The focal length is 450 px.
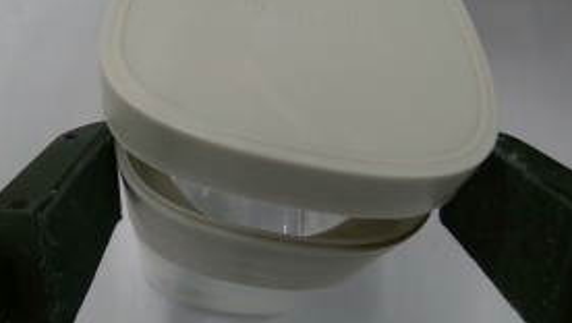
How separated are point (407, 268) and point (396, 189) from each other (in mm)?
143

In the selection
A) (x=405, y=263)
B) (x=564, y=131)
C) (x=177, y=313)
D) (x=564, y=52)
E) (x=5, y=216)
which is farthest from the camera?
(x=564, y=52)

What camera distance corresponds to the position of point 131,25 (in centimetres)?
7.5

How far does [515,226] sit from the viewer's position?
0.088m

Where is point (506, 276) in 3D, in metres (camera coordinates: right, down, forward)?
(0.042, 0.022, 0.092)

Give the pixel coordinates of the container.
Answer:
[253,257]

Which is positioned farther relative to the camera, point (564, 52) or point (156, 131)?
point (564, 52)

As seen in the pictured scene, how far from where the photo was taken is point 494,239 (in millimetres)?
94

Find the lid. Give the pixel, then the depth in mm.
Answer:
(299, 40), 81 mm

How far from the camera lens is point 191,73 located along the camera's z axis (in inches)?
2.84

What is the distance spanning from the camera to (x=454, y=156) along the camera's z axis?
0.076 meters

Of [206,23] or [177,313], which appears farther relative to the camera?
[177,313]

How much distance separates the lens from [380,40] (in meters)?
0.085

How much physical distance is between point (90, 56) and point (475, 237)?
0.191m

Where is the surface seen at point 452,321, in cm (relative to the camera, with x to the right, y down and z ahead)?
(6.9, 6.7, 20.0)

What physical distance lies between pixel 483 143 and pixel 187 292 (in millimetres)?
125

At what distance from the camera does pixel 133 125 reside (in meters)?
0.069

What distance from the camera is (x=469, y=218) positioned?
100mm
